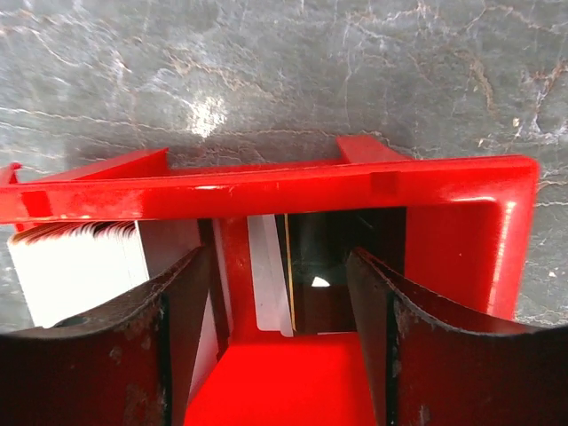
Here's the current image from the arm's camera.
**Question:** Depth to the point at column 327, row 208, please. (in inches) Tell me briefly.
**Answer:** It's about 3.4 inches away.

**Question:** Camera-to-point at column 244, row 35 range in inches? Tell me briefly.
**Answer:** Looks like 5.7 inches.

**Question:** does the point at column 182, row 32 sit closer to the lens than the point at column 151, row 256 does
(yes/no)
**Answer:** No

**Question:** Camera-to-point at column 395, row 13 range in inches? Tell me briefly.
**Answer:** 5.5 inches, roughly.

